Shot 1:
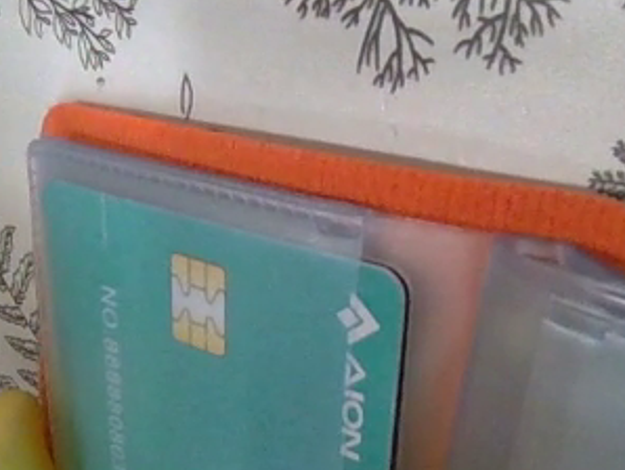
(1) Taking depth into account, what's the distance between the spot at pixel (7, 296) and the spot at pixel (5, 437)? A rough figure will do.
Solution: It comes to 3 cm.
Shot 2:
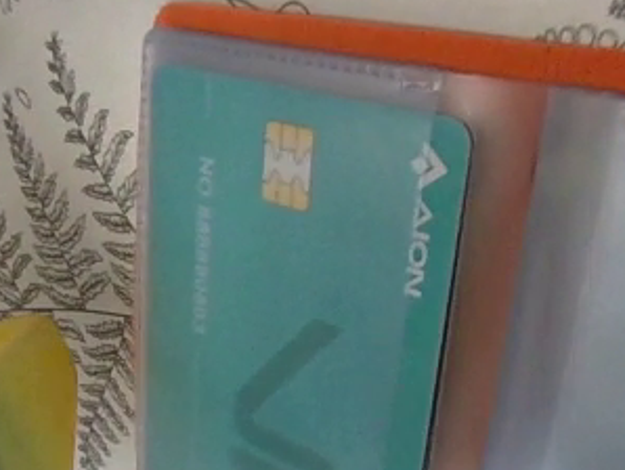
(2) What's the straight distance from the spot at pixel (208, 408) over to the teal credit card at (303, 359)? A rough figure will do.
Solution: Best guess: 2 cm.
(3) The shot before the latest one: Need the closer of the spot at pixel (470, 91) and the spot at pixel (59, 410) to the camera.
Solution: It looks like the spot at pixel (470, 91) is nearer.
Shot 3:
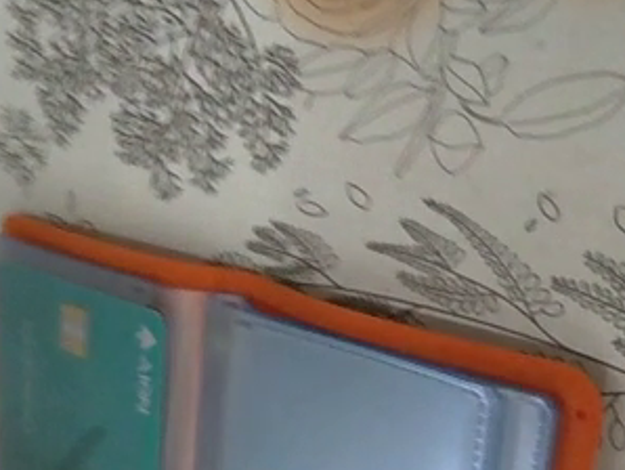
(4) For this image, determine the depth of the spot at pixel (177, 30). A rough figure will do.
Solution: It's roughly 17 cm from the lens.
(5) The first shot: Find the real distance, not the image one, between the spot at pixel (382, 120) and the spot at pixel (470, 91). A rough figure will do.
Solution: Somewhere around 1 cm.
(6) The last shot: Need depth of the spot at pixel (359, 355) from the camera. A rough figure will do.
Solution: It's 14 cm away.
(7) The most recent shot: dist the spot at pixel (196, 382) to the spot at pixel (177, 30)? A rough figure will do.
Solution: About 7 cm apart.
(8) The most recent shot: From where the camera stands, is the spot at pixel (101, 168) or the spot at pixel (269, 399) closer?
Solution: It looks like the spot at pixel (269, 399) is nearer.
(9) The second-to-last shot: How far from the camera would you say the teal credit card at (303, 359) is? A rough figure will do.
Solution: It's roughly 11 cm from the lens.
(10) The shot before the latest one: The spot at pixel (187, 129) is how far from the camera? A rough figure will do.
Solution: 12 cm or so.
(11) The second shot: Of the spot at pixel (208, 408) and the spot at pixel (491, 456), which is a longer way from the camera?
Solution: Farther: the spot at pixel (208, 408)
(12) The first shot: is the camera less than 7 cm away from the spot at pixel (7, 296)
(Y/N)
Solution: N
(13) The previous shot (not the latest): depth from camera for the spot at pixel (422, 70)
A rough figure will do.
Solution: The depth is 10 cm.
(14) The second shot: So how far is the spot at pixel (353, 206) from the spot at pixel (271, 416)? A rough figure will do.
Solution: Somewhere around 4 cm.
